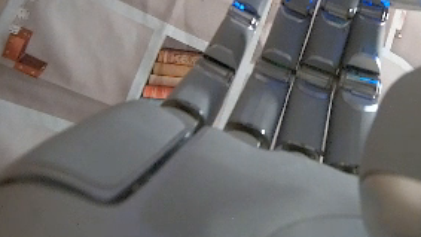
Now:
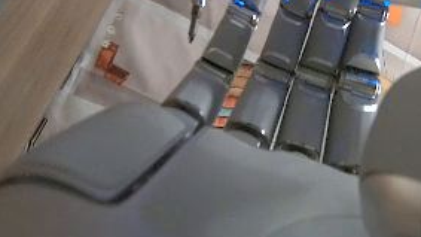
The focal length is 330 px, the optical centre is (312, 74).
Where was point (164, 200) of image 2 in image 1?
on the gripper
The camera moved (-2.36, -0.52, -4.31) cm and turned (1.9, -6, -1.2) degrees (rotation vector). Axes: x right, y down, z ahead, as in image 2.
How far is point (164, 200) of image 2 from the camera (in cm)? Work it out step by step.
Same point in image 1: it moves with the camera, so can't triangulate
Depth ~ 5.9 cm
